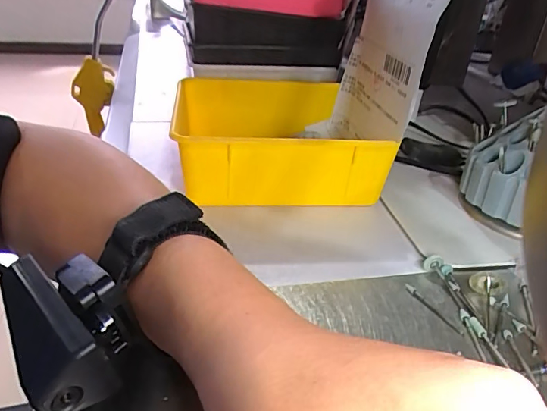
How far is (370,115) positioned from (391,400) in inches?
12.86

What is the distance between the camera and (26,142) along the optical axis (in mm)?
279

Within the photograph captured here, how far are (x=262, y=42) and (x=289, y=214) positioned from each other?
8.60 inches

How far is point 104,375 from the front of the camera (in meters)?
0.176

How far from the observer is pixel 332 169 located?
345 millimetres

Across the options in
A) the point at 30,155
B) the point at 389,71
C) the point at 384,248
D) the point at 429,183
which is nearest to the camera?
the point at 30,155

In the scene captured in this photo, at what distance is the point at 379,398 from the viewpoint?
0.368ft

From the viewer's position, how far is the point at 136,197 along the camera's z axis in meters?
0.228

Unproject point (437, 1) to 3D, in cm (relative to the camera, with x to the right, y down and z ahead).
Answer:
(11.7, -14.6, 32.3)

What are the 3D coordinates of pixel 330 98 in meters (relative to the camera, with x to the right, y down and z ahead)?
(0.060, -0.112, 0.477)

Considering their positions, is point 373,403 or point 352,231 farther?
point 352,231

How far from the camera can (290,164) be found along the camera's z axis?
340 millimetres

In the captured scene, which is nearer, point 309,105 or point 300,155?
point 300,155

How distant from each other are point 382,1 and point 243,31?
0.145 m

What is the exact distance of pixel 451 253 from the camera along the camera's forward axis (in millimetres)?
320

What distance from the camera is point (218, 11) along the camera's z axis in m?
0.455

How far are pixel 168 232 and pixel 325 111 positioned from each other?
0.337 m

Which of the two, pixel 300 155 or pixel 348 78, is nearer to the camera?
pixel 300 155

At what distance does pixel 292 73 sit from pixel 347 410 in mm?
454

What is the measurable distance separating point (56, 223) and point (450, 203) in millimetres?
305

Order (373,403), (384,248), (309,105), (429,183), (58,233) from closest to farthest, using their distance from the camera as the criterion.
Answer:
(373,403) → (58,233) → (384,248) → (429,183) → (309,105)

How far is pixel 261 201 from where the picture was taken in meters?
0.363

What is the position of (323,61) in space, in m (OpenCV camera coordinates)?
(0.058, -0.165, 0.521)
